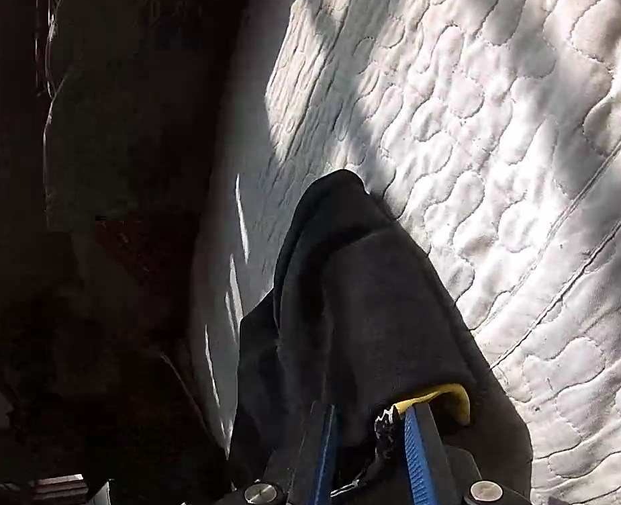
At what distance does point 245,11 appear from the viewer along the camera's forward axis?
0.419 metres

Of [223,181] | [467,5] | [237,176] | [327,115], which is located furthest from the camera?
[223,181]

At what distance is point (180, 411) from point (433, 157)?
985 mm

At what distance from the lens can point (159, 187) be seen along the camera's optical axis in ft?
1.954

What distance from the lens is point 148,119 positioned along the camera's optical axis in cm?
50.1

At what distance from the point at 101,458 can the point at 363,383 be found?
1.141 meters

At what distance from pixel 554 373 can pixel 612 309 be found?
35 millimetres

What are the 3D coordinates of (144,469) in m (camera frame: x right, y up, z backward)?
(-0.414, -0.496, -0.831)

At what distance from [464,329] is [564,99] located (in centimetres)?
10.1

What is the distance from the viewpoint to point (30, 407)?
0.993 m

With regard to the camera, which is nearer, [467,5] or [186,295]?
[467,5]

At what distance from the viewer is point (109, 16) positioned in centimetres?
37.2

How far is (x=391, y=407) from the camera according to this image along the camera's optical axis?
134mm

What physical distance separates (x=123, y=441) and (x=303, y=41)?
1.070m

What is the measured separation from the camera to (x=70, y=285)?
1086mm

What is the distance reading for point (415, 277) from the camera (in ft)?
0.544

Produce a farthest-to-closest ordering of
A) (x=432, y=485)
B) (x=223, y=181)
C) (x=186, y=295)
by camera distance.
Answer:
(x=186, y=295), (x=223, y=181), (x=432, y=485)

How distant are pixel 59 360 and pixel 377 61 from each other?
3.964 feet

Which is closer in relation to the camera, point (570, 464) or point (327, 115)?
point (570, 464)

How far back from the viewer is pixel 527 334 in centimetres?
13.4

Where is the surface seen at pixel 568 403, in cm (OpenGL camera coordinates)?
(9.0, -5.2, -11.7)

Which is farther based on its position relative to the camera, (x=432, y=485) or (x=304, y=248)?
(x=304, y=248)

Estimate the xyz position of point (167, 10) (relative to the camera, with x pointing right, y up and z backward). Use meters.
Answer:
(-0.171, 0.280, -0.396)
